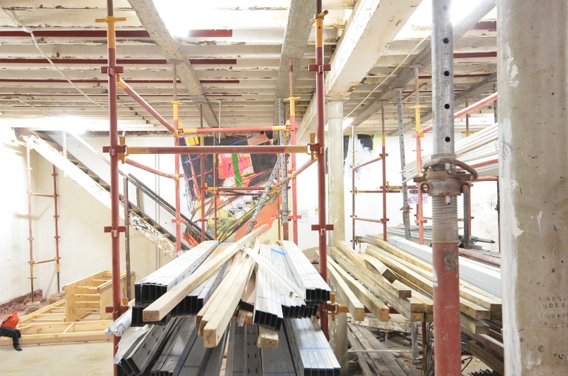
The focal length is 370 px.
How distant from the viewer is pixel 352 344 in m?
5.71

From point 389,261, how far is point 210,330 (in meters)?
3.15

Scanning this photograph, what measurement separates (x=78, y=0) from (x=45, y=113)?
4702 mm

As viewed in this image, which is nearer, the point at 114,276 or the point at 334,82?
the point at 114,276

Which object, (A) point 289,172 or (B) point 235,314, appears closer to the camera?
(B) point 235,314

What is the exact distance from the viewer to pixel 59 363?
5.11m

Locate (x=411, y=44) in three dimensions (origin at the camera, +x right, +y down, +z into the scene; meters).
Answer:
(1.45, -1.65, 4.41)

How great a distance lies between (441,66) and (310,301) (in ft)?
4.46

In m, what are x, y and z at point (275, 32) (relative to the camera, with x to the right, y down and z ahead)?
(-0.12, -1.76, 4.23)

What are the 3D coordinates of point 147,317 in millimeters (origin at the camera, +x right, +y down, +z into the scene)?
(-621, 587, 1603)

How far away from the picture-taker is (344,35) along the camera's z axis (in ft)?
13.4

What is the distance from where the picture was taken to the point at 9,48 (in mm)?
4353

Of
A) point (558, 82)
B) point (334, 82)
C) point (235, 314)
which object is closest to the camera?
point (558, 82)

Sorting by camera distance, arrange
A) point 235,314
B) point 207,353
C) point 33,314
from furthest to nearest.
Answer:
point 33,314, point 207,353, point 235,314

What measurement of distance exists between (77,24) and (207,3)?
146 centimetres

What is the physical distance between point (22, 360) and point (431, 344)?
5.71m

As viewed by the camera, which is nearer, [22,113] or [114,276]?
[114,276]

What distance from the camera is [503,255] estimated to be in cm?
161

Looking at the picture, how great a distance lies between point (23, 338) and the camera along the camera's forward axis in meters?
5.83

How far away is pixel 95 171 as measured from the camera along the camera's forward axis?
9.38 metres

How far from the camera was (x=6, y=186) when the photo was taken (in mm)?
8001

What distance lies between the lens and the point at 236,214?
967cm

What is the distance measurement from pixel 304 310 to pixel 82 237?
914 cm
